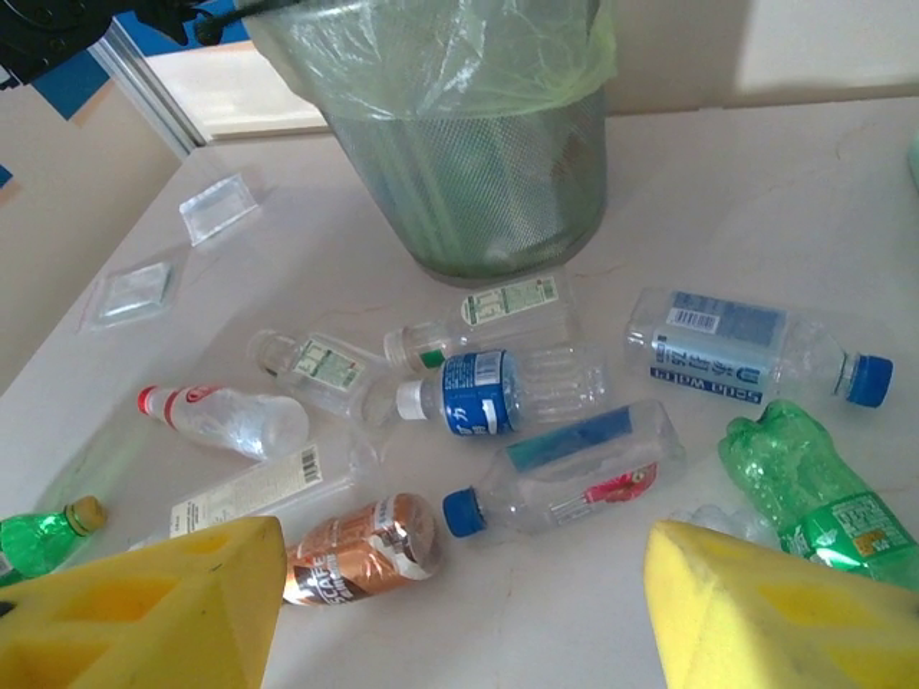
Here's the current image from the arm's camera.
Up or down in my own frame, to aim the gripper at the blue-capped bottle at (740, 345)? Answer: Down.
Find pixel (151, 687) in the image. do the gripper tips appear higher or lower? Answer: Higher.
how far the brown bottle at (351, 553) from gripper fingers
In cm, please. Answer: Roughly 29.8 cm.
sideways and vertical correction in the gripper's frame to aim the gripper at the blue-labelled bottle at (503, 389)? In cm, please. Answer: 2.9 cm right, 13.7 cm down.
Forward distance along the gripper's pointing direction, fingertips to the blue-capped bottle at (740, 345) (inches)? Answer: Roughly 10.3 in.
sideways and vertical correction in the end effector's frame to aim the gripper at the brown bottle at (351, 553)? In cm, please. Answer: 7.2 cm left, 21.3 cm down.
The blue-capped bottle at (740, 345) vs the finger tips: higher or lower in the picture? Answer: Higher.
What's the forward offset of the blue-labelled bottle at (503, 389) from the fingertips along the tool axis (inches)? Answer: Roughly 10.9 in.
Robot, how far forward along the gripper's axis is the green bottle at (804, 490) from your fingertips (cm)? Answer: Roughly 17.6 cm.
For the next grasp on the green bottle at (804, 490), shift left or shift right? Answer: Right.
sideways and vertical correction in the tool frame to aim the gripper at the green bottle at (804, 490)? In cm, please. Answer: 19.2 cm right, 14.1 cm down.
